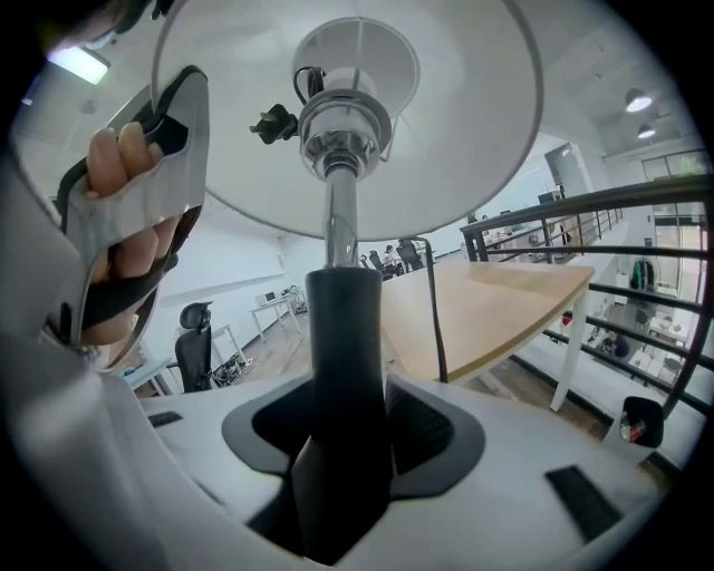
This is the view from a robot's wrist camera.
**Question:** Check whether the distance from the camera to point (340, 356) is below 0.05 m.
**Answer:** No.

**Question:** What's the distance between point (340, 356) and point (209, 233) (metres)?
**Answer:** 4.27

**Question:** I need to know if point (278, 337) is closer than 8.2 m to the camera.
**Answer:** Yes.

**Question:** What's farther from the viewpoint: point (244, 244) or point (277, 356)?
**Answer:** point (244, 244)

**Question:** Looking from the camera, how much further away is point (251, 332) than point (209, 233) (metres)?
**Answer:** 0.63

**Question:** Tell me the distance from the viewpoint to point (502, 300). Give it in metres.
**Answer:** 0.43

